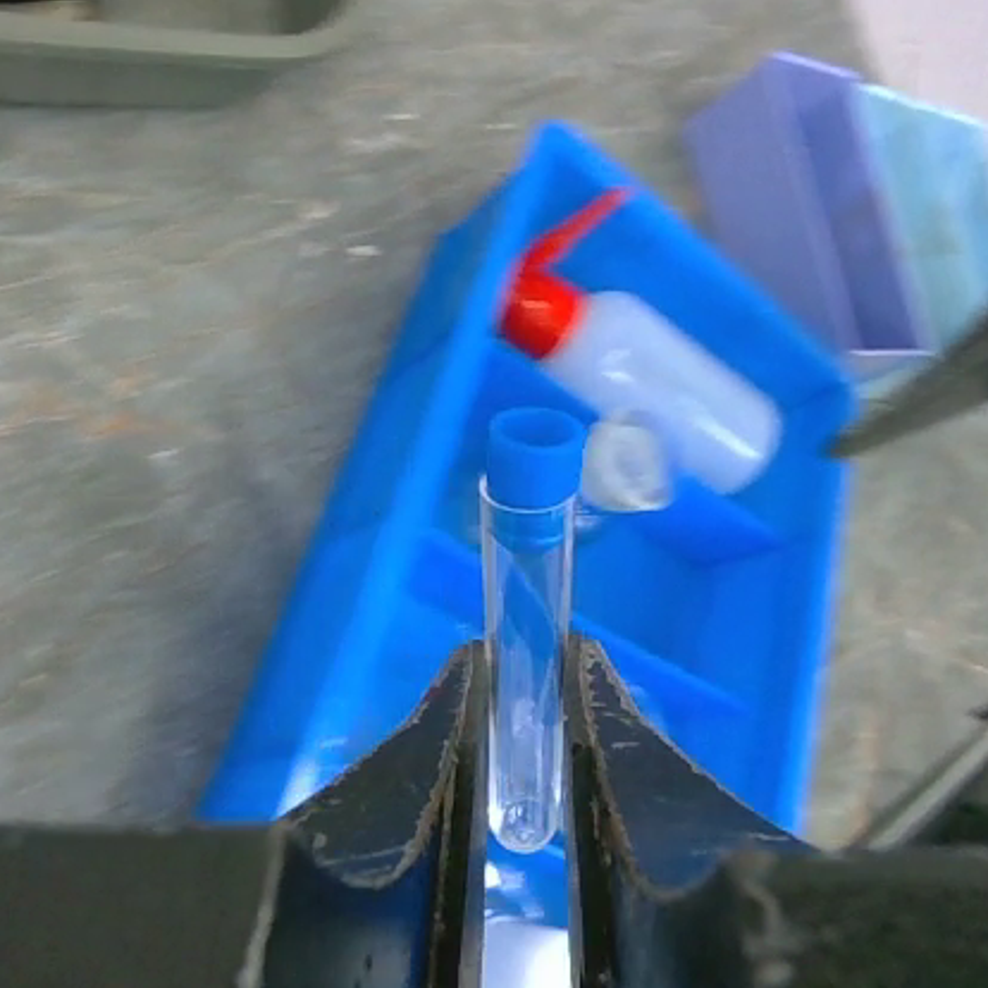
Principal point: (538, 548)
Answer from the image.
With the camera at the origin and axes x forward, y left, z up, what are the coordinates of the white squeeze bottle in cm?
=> [39.8, -3.3, 8.2]
